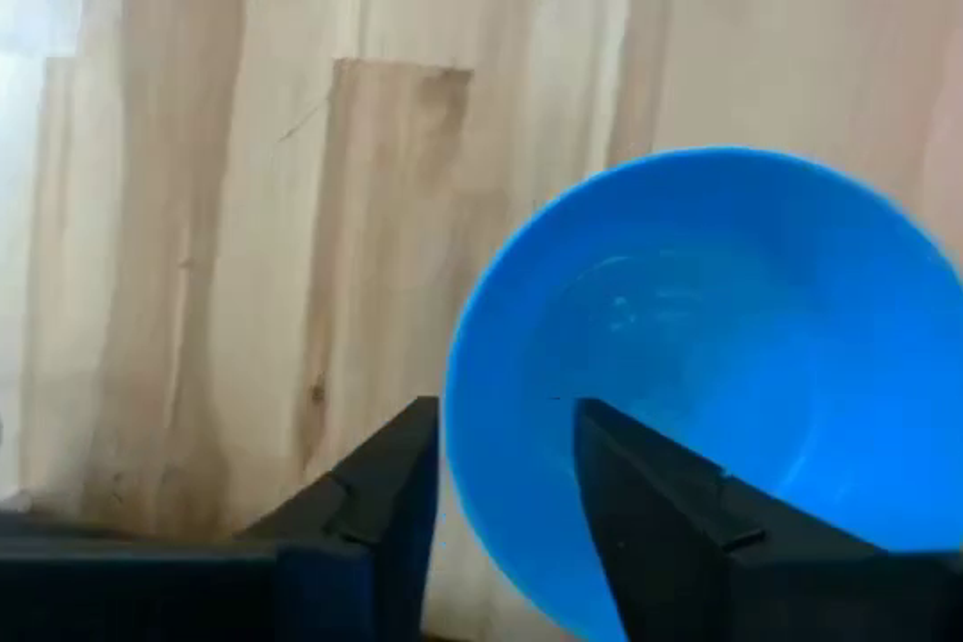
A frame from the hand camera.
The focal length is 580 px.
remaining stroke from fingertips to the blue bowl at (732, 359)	2 inches.
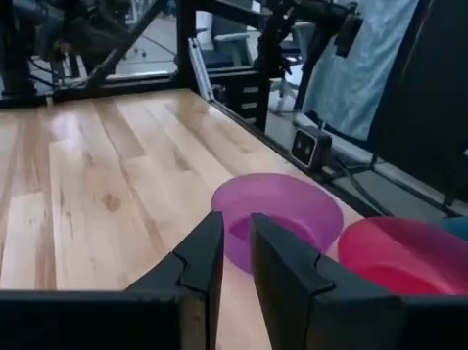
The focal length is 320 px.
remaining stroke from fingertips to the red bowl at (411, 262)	6 inches.
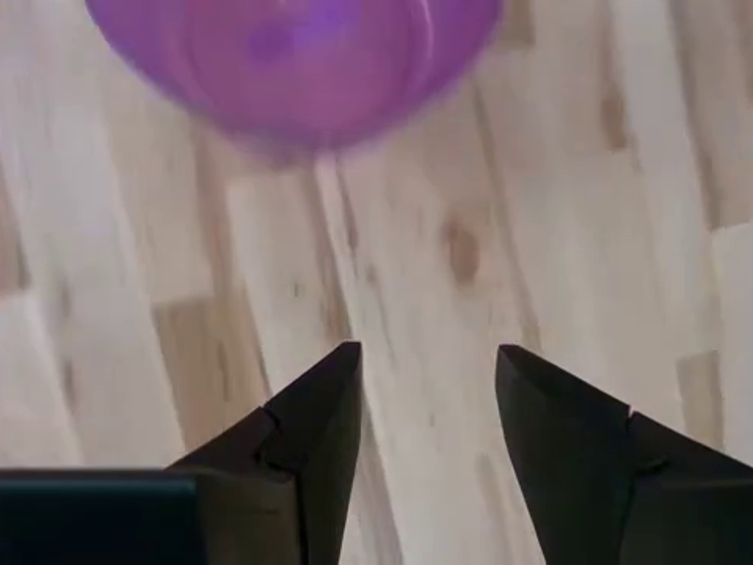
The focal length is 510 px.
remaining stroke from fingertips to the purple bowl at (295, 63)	7 inches.
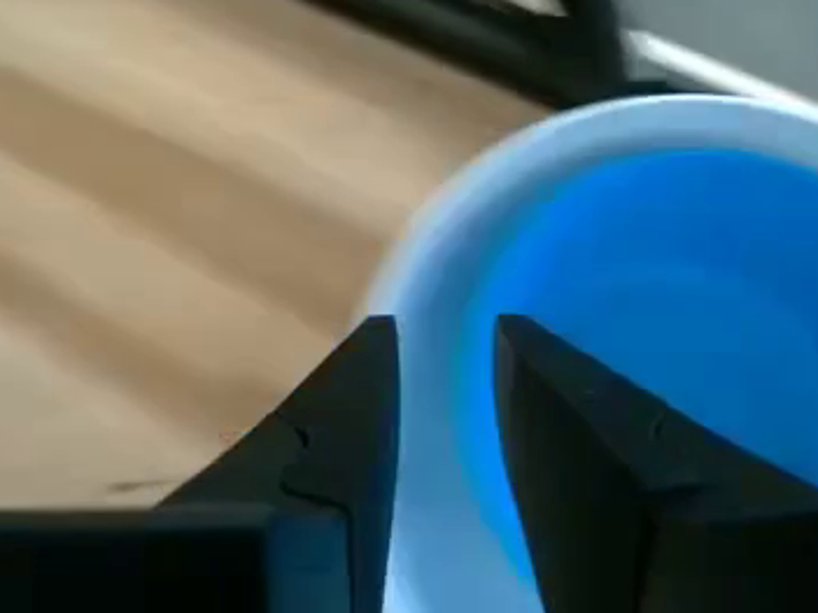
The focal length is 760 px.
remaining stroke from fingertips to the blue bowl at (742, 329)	3 inches.
